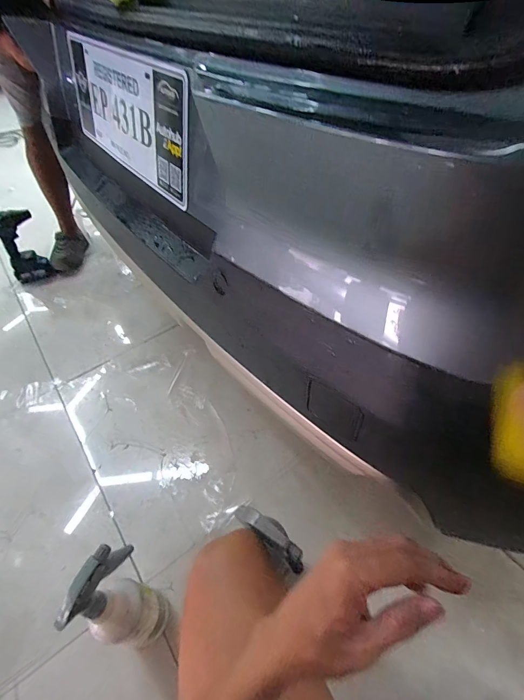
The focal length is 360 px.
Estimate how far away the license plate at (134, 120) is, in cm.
51.0
